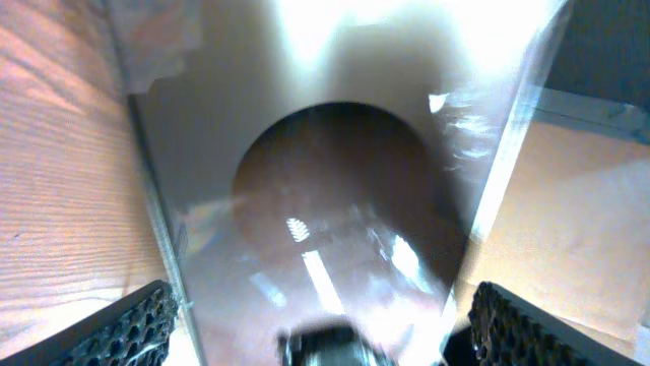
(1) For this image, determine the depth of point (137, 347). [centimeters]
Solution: 8 centimeters
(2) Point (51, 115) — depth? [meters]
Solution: 0.24 meters
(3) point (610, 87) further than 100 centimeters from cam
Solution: no
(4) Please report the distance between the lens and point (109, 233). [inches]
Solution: 13 inches
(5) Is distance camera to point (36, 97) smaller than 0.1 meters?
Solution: no
